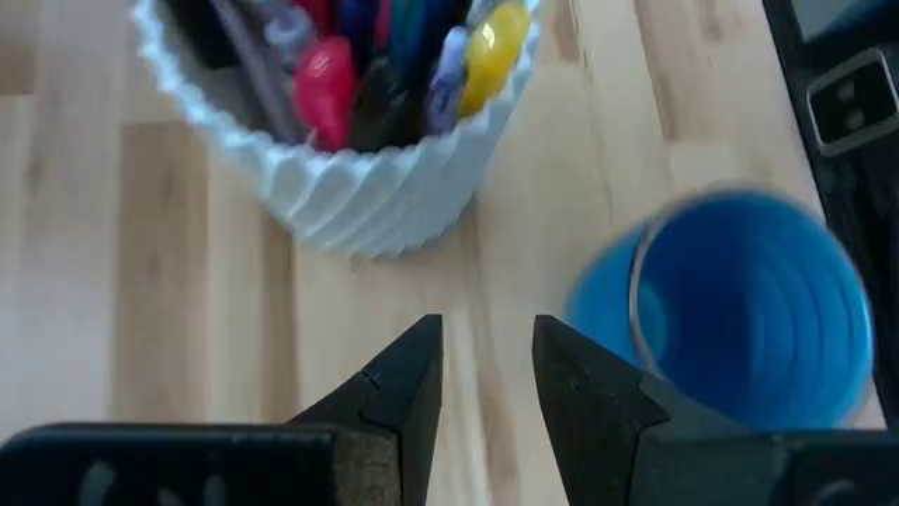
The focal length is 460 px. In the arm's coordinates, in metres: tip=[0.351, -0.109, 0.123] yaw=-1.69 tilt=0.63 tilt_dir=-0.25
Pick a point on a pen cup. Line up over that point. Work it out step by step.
Pen cup: pixel (363, 204)
Where the gripper would land: (449, 362)
Gap right in the image ≈ -0.037 m
Gap up in the image ≈ 0.046 m
Image right, in the arm's axes = (cos(yaw), sin(yaw)) = (cos(-1.69), sin(-1.69)) = (-0.119, -0.993)
Image up, in the arm's axes = (-sin(yaw), cos(yaw)) = (0.993, -0.119)
Move = gap right · image right + gap up · image up = -0.037 · (-0.119, -0.993) + 0.046 · (0.993, -0.119) = (0.050, 0.031) m
Target = tip + move = (0.351, -0.109) + (0.050, 0.031) = (0.401, -0.078) m
Distance to move = √(0.050² + 0.031²) = 0.059 m
Lined up before the move (within 0.02 m)? 0.059 ≥ 0.02, so no
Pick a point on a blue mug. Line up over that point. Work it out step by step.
Blue mug: pixel (722, 300)
Where the gripper would land: (449, 362)
Gap right in the image ≈ 0.122 m
Gap up in the image ≈ 0.026 m
Image right, in the arm's axes = (cos(yaw), sin(yaw)) = (cos(-1.69), sin(-1.69)) = (-0.119, -0.993)
Image up, in the arm's axes = (-sin(yaw), cos(yaw)) = (0.993, -0.119)
Move = gap right · image right + gap up · image up = 0.122 · (-0.119, -0.993) + 0.026 · (0.993, -0.119) = (0.011, -0.124) m
Target = tip + move = (0.351, -0.109) + (0.011, -0.124) = (0.362, -0.233) m
Distance to move = √(0.011² + (-0.124)²) = 0.124 m
Lined up before the move (within 0.02 m)? 0.124 ≥ 0.02, so no
